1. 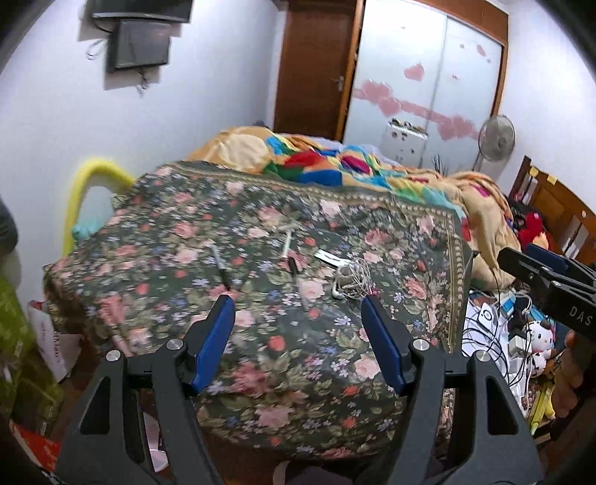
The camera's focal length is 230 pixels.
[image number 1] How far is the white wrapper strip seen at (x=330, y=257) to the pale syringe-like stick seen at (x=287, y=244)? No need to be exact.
0.09 meters

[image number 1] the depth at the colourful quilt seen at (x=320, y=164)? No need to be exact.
0.70 meters

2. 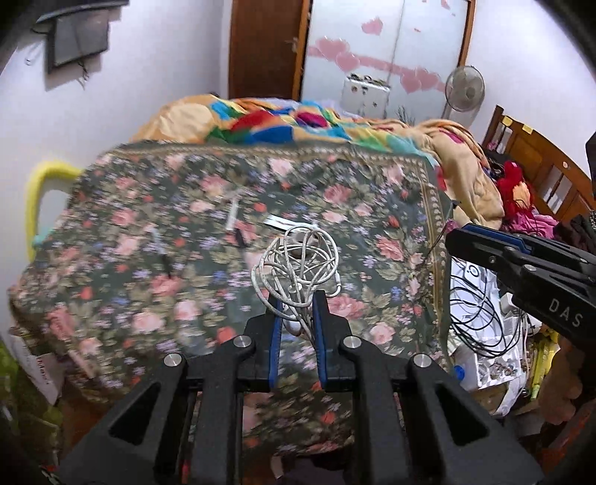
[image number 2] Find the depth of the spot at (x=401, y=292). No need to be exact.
0.33 meters

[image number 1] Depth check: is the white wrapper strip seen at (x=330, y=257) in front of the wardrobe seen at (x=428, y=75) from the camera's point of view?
Yes

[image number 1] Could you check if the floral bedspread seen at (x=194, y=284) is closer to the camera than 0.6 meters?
Yes

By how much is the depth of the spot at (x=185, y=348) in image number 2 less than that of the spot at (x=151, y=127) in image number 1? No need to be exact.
0.79 meters

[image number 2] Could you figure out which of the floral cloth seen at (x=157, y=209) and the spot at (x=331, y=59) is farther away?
The spot at (x=331, y=59)

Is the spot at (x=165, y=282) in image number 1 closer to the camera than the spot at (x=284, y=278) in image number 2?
No

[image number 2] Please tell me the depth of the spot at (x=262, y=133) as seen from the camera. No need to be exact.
0.56 meters

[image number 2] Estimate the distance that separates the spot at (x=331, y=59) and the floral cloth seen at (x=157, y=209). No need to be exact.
1.91 meters

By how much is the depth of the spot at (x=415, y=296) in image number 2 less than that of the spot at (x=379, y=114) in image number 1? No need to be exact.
1.41 meters

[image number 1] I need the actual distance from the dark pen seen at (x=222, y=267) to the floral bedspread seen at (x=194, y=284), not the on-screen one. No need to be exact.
0.07 meters

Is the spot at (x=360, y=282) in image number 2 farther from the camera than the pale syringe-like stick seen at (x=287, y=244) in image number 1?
No

